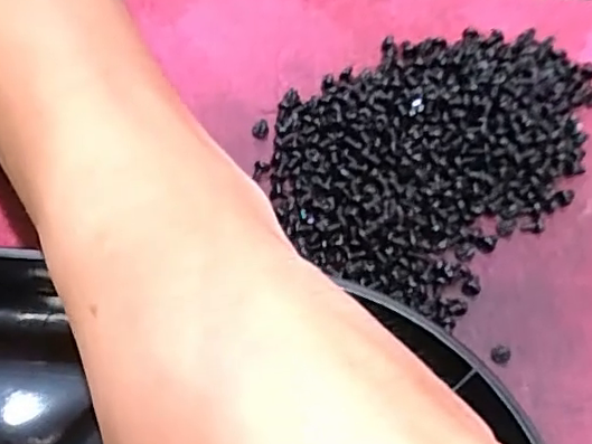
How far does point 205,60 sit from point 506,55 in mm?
98

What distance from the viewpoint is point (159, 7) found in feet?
0.804

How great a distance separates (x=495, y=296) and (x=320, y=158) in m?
0.069

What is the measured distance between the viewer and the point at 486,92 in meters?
0.237

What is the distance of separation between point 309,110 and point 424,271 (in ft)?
0.207

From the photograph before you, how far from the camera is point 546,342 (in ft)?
0.729

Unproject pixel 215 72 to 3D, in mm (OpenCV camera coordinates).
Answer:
(-29, -49, 238)

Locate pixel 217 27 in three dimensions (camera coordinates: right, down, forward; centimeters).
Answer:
(-2.9, -6.5, 24.6)

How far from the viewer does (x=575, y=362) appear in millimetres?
221

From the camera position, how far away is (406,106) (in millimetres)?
232

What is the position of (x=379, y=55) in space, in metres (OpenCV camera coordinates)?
(0.026, -0.054, 0.249)

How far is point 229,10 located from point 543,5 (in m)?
0.107

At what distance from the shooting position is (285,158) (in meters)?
0.226

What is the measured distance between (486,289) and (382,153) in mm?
53

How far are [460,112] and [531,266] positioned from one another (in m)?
0.053

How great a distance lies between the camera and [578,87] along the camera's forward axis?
0.830ft

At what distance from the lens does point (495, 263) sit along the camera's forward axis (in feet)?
0.752

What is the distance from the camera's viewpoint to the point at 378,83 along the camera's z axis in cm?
23.5
